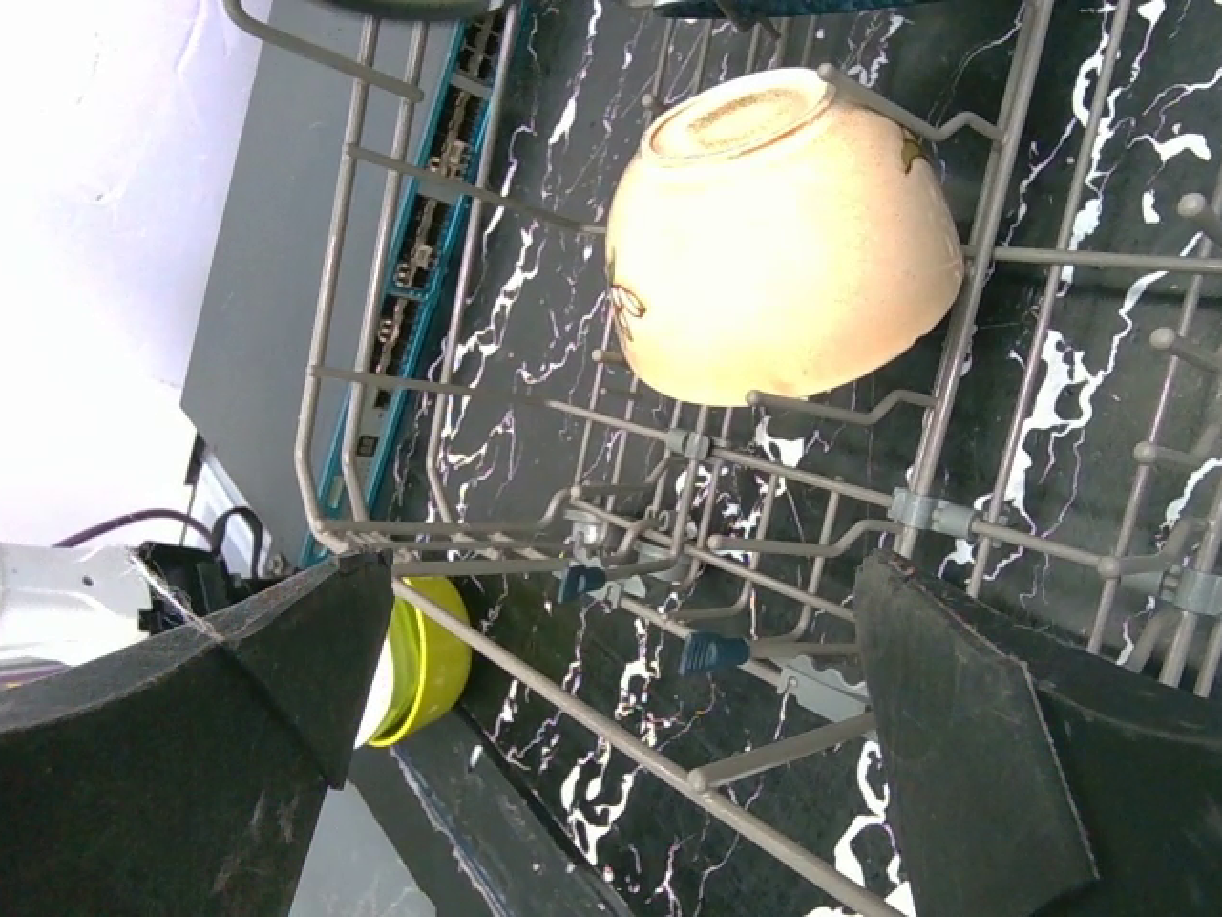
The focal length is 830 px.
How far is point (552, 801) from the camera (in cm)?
45.3
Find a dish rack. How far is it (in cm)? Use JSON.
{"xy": [627, 530], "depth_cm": 41.3}
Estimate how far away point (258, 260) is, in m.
0.658
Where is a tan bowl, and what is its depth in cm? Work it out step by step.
Location: (785, 253)
Edges: (612, 291), (936, 183)
Span in the image = sqrt((936 - 612)^2 + (291 - 183)^2) = 342 px
True span: about 9.9 cm
Distance = focal length * true span / span in the image = 830 * 9.9 / 342 = 24.0 cm
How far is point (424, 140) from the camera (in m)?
0.500
